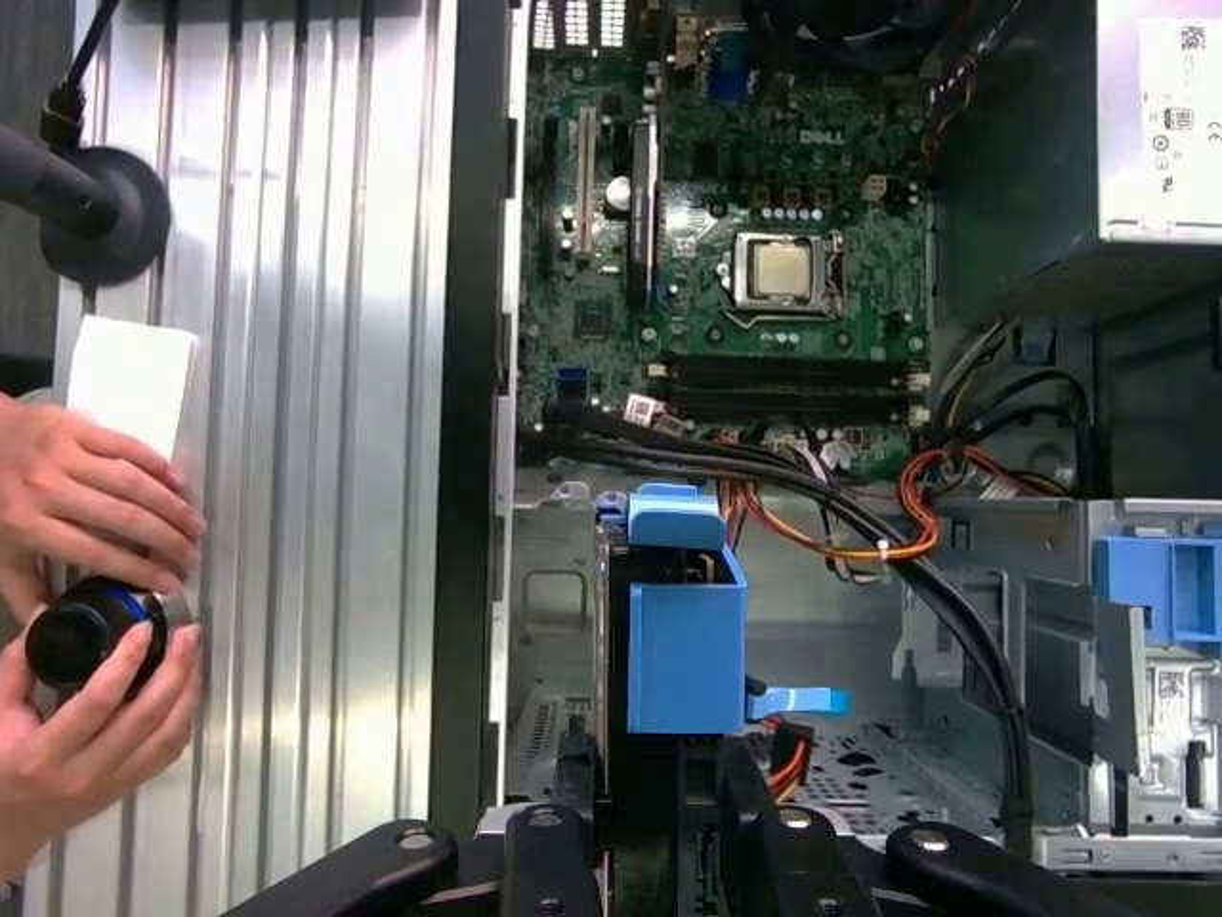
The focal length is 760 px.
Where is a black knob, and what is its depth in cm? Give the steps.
Pixel: (79, 640)
Edges: (91, 676), (107, 580)
Size in the image = √((107 − 91)² + (676 − 580)²) = 97 px
Real size ≈ 5.3 cm
Distance from the camera = focal length × real size / size in the image = 760 × 5.3 / 97 = 41.5 cm
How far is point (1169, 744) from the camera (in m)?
0.288
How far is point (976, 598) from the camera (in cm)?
37.1
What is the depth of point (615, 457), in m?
0.365
